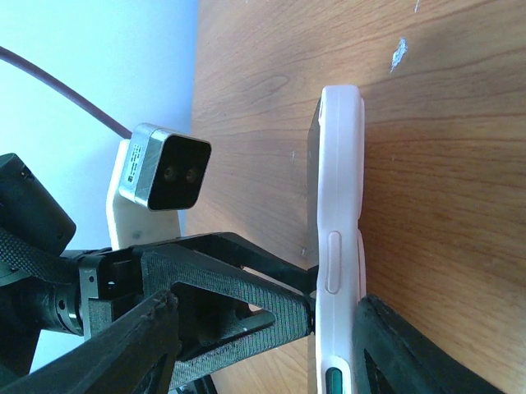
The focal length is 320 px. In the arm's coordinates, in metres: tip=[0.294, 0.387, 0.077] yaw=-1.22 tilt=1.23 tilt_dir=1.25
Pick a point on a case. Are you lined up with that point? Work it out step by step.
Case: pixel (339, 189)
Where the gripper would land, going straight down: (427, 289)
Error right in the image ~ 0.015 m, after correcting for the viewing angle (in raw pixels, the point is left of the landing spot)
Error up in the image ~ 0.034 m
Image right, in the arm's axes = (cos(yaw), sin(yaw)) = (cos(-1.22), sin(-1.22)) = (0.344, -0.939)
Image up, in the arm's axes = (-sin(yaw), cos(yaw)) = (0.939, 0.344)
Move = error right * image right + error up * image up = 0.015 * (0.344, -0.939) + 0.034 * (0.939, 0.344) = (0.037, -0.002) m
New position = tip + move = (0.294, 0.387) + (0.037, -0.002) = (0.331, 0.385) m
Length of the move = sqrt(0.037**2 + (-0.002)**2) = 0.037 m
Lined up (within 0.02 m)? 0.037 >= 0.02, so no
